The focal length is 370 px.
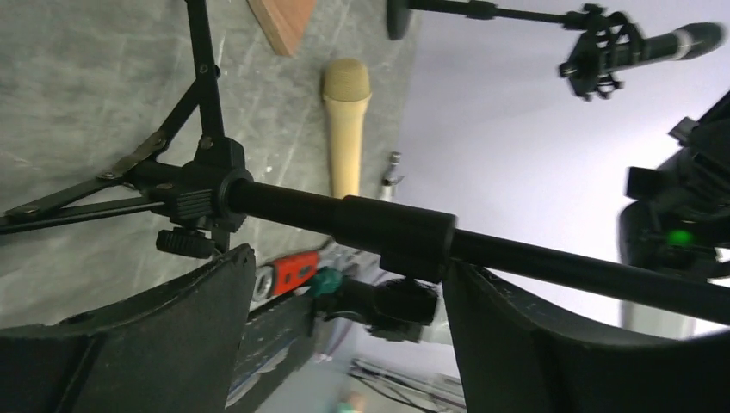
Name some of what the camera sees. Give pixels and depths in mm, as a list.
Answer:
- tripod stand [207,186]: 127 mm

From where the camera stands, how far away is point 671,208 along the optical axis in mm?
281

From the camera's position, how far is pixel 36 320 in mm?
161

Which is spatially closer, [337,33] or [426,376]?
[337,33]

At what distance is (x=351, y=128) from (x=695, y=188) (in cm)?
29.2

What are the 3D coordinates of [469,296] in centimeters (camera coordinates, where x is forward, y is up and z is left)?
(11.0, -2.6, -3.1)

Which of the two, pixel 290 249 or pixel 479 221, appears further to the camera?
pixel 479 221

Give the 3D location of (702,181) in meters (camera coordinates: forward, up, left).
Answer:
(0.241, 0.018, -0.223)

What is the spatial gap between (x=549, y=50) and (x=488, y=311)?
822mm

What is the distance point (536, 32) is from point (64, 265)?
33.91 inches

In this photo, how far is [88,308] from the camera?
0.18 meters

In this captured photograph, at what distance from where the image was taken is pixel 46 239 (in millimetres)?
157

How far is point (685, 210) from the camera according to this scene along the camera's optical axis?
10.71 inches

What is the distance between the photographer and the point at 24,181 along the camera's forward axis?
0.14m

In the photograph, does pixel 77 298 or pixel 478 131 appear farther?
pixel 478 131

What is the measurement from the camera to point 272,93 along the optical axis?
0.980 ft

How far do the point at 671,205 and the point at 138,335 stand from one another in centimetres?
34.9

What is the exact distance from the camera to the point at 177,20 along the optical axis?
7.69 inches
